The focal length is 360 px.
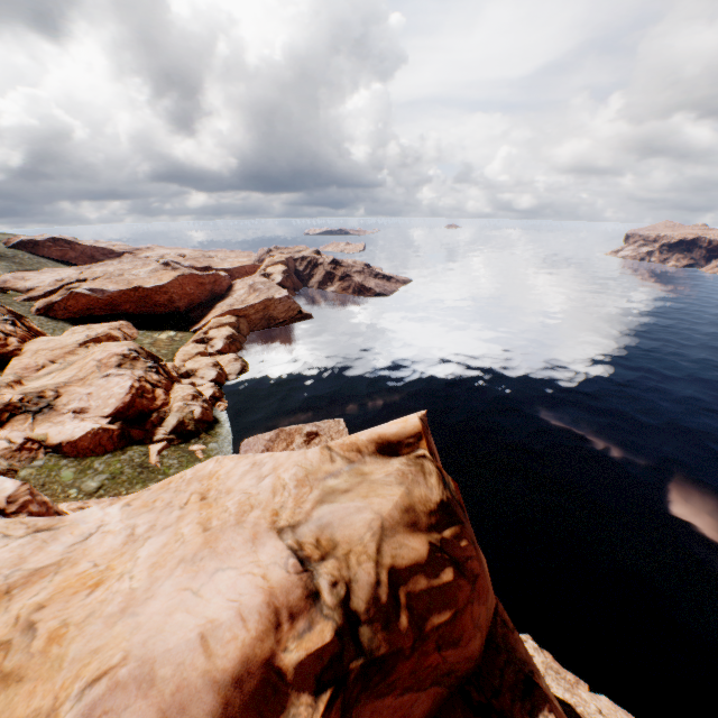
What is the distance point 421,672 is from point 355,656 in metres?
2.49

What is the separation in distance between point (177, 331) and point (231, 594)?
7535cm

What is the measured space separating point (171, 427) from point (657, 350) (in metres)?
87.1

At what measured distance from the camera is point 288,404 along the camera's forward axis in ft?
175

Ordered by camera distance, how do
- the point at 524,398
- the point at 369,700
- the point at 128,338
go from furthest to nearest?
the point at 128,338 > the point at 524,398 > the point at 369,700

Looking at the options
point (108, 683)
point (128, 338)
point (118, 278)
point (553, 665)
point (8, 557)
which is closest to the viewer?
point (108, 683)

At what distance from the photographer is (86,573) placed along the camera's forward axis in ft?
29.0

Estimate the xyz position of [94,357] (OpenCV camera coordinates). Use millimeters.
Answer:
(-35003, -223, 47562)

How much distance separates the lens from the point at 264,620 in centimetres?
810

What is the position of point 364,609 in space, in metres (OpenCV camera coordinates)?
(0.13, 6.38, 9.14)

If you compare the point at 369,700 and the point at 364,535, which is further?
the point at 364,535

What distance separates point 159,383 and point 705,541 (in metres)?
60.6

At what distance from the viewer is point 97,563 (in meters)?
9.23

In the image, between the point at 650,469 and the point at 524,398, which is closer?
the point at 650,469

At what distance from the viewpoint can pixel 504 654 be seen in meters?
11.3

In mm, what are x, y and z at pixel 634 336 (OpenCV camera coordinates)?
(60368, -5041, 78688)

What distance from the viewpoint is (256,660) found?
24.7 ft

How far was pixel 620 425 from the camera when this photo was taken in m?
48.4

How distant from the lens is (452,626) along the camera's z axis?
1020cm

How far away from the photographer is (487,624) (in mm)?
12047

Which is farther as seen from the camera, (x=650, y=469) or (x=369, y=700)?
(x=650, y=469)

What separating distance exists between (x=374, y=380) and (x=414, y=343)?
1859 centimetres

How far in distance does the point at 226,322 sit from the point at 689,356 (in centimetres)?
9117
